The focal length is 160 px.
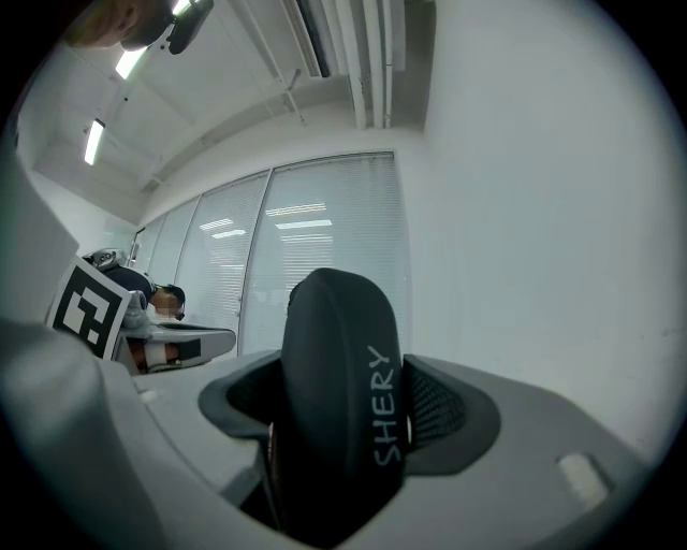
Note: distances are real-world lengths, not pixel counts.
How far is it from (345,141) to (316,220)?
822 mm

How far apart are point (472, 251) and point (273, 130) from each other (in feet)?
7.451

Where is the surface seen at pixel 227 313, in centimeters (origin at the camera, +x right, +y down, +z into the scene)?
(-84.7, 26.9, 99.8)

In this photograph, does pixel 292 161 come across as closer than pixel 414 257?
No

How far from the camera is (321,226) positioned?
101.7 cm

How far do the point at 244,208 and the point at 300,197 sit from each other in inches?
21.04

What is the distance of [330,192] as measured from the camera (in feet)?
3.515

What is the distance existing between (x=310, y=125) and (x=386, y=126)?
0.795 metres

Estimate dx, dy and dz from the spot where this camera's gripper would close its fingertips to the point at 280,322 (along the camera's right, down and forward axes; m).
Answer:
(-0.383, 0.231, 0.813)

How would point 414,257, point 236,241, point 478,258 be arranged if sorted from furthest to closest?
1. point 236,241
2. point 414,257
3. point 478,258

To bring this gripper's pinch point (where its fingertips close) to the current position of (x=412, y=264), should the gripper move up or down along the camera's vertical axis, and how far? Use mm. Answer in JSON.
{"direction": "up", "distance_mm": 112}

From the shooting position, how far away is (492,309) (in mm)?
462

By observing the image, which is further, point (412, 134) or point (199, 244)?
point (199, 244)

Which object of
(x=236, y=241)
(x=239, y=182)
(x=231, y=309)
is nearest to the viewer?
(x=231, y=309)

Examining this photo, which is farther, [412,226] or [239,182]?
[239,182]

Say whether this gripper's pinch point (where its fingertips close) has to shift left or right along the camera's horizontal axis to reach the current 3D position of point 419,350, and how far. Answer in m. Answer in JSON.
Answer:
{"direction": "right", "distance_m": 0.382}

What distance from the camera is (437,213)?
34.66 inches

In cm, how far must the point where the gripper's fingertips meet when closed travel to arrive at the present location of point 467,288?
78.3

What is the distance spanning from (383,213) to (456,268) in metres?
0.535

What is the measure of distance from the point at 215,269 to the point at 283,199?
2.594 feet

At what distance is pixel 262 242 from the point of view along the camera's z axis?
107.8 cm

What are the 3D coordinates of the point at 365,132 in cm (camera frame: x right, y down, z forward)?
(17.6, -125.6, 115.2)

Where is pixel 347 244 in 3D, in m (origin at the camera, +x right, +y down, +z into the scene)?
(0.011, -0.186, 0.957)

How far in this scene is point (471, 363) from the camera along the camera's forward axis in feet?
1.760

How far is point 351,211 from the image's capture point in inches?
39.59

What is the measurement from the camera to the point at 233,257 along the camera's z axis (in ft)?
3.586

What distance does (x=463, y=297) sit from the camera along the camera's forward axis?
682 millimetres
